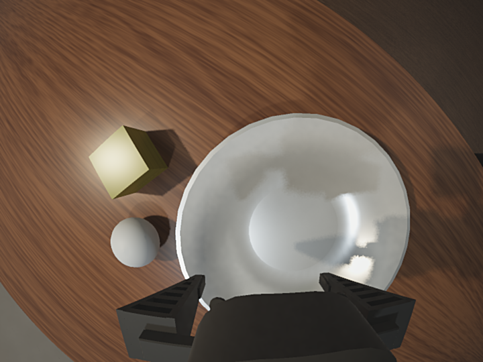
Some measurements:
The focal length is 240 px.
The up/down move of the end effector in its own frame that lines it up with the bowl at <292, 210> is 1.0 inches up.
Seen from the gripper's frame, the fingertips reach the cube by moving 3.8 inches to the left, 2.5 inches up and 1.8 inches forward.
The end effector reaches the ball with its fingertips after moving 3.7 inches to the left, 0.1 inches up and 1.9 inches forward.
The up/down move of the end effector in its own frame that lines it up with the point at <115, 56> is 6.8 inches up.
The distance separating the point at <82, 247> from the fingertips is 8.1 inches.
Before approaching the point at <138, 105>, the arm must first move 4.2 inches to the left and 4.6 inches up.
